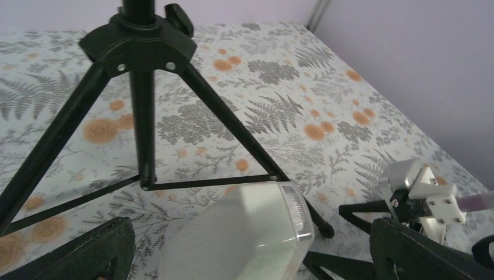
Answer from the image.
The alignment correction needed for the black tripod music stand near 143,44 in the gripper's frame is 6.7 cm to the left and 5.9 cm up.
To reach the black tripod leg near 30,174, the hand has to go left.
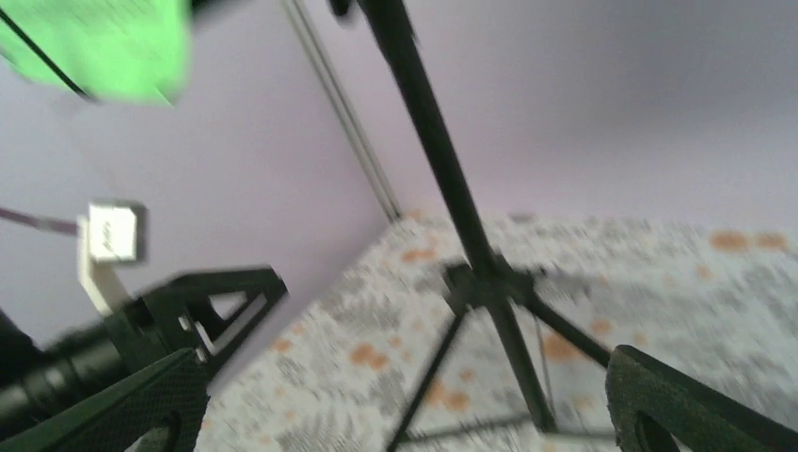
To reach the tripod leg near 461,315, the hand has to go right.
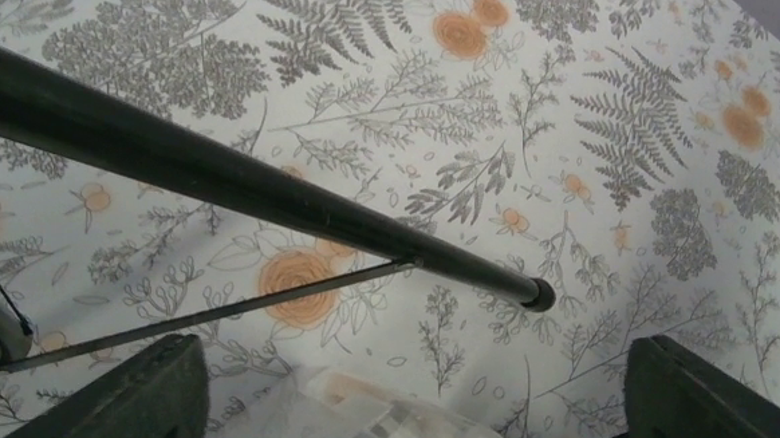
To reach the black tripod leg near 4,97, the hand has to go left.
